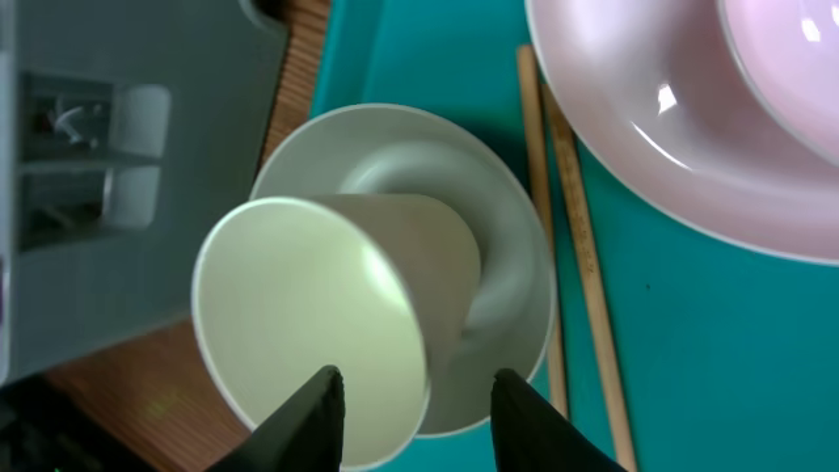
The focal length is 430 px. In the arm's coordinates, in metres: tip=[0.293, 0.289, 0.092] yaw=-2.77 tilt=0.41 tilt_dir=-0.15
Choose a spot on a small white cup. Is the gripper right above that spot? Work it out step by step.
Small white cup: at (336, 275)
Going straight down, the gripper lands at: (436, 358)
Error right in the picture ≈ -0.048 m
Error up in the picture ≈ 0.006 m
Picture right, in the arm's axes = (cos(yaw), sin(yaw)) = (cos(-2.77), sin(-2.77)) = (-0.932, -0.363)
Picture up, in the arm's axes = (-sin(yaw), cos(yaw)) = (0.363, -0.932)
Move = error right × picture right + error up × picture up = -0.048 × (-0.932, -0.363) + 0.006 × (0.363, -0.932) = (0.047, 0.012) m
Target = tip + move = (0.293, 0.289) + (0.047, 0.012) = (0.340, 0.301) m
Distance to move = √(0.047² + 0.012²) = 0.049 m
Lined up (within 0.02 m)? 0.049 ≥ 0.02, so no
